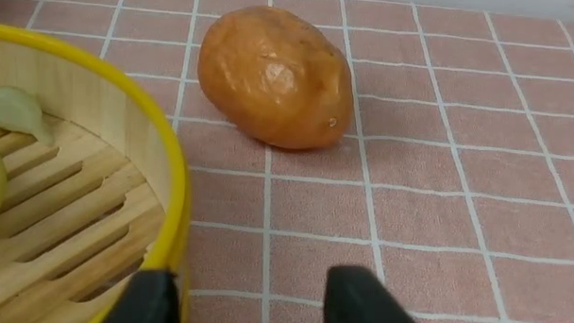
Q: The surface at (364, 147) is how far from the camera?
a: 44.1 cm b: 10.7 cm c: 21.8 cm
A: a
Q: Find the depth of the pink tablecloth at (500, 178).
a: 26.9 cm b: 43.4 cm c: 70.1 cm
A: b
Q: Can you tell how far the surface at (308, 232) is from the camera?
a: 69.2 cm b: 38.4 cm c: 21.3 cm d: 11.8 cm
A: b
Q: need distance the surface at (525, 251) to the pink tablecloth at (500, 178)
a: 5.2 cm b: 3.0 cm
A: a
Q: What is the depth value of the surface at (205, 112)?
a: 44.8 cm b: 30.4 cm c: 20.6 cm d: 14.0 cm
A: a
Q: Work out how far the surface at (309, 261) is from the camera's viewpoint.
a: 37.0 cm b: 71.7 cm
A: a
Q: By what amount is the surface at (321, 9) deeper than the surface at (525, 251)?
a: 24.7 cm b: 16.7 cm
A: b
